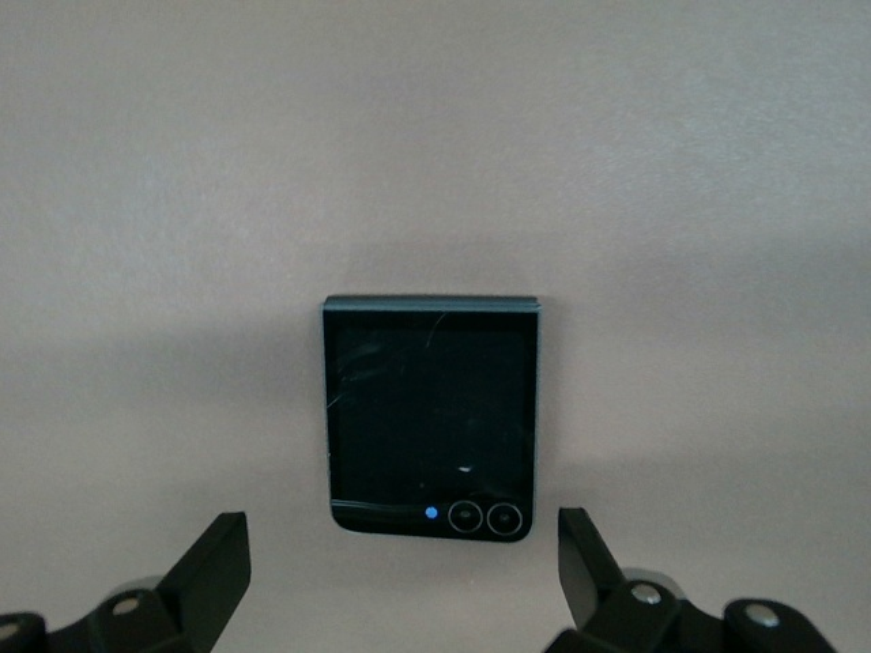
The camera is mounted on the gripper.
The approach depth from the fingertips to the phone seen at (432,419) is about 13 millimeters.
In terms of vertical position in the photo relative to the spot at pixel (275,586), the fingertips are further up.
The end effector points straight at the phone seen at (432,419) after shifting 9 millimeters to the right and 28 millimeters up.
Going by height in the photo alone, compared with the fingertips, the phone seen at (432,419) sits higher.
